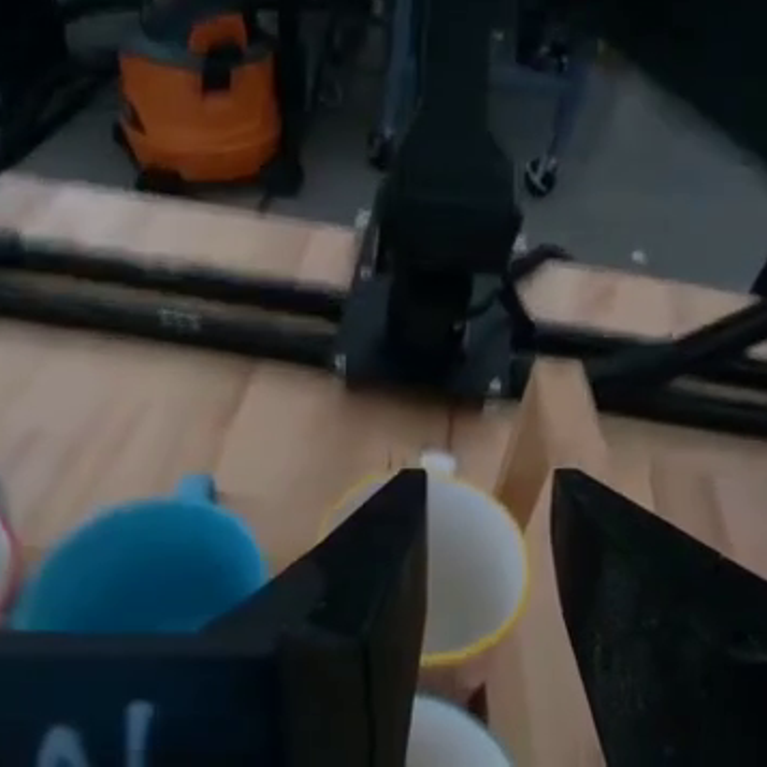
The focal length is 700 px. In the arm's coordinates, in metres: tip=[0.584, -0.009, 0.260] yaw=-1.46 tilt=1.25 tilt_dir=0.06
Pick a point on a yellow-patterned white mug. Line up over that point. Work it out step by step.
Yellow-patterned white mug: pixel (478, 548)
Going straight down, the gripper lands: below the image
Error right in the image ≈ 0.025 m
Error up in the image ≈ 0.104 m
Image right, in the arm's axes = (cos(yaw), sin(yaw)) = (cos(-1.46), sin(-1.46)) = (0.111, -0.994)
Image up, in the arm's axes = (-sin(yaw), cos(yaw)) = (0.994, 0.111)
Move = error right × image right + error up × image up = 0.025 × (0.111, -0.994) + 0.104 × (0.994, 0.111) = (0.106, -0.013) m
Target = tip + move = (0.584, -0.009) + (0.106, -0.013) = (0.690, -0.022) m
Length of the move = √(0.106² + (-0.013)²) = 0.107 m
Lined up before the move (within 0.02 m)? 0.107 ≥ 0.02, so no
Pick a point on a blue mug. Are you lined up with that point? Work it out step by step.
Blue mug: pixel (157, 566)
Going straight down, the gripper lands: below the image
Error right in the image ≈ -0.101 m
Error up in the image ≈ 0.099 m
Image right, in the arm's axes = (cos(yaw), sin(yaw)) = (cos(-1.46), sin(-1.46)) = (0.111, -0.994)
Image up, in the arm's axes = (-sin(yaw), cos(yaw)) = (0.994, 0.111)
Move = error right × image right + error up × image up = -0.101 × (0.111, -0.994) + 0.099 × (0.994, 0.111) = (0.087, 0.111) m
Target = tip + move = (0.584, -0.009) + (0.087, 0.111) = (0.671, 0.102) m
Length of the move = √(0.087² + 0.111²) = 0.141 m
Lined up (within 0.02 m)? 0.141 ≥ 0.02, so no
